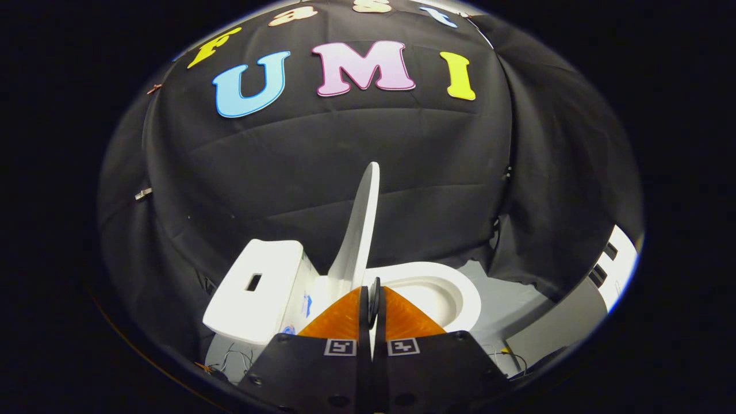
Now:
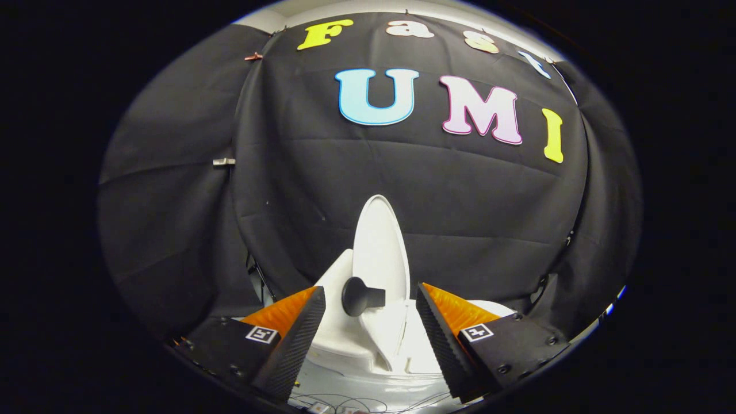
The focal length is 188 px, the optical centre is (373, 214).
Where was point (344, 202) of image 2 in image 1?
[243, 195]
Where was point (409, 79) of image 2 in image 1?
[280, 60]
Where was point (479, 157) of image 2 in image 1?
[365, 111]
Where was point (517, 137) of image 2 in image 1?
[408, 82]
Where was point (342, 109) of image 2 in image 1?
[220, 109]
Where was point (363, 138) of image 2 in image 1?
[243, 129]
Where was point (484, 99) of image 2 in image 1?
[363, 55]
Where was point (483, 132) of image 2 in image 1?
[364, 86]
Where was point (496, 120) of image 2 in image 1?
[379, 71]
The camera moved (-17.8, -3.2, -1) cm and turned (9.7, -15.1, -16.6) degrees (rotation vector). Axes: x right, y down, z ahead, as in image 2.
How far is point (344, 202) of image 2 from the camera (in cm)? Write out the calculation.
In image 1: (243, 195)
Lens distortion: too large to triangulate
Depth ≈ 72.8 cm
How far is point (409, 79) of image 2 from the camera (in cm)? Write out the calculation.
In image 1: (280, 60)
Lens distortion: too large to triangulate
Depth ≈ 54.6 cm
